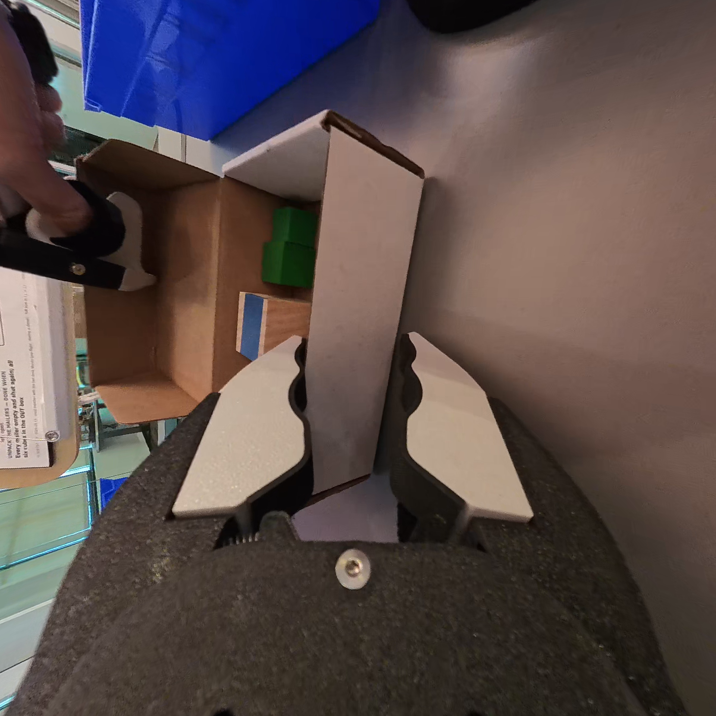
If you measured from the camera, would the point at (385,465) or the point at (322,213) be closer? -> The point at (322,213)
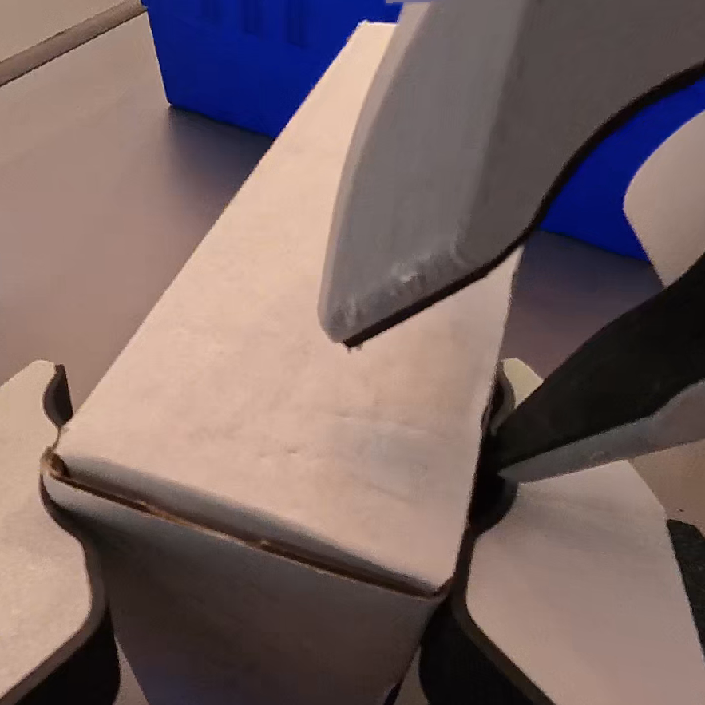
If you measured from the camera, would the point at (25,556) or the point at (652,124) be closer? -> The point at (25,556)
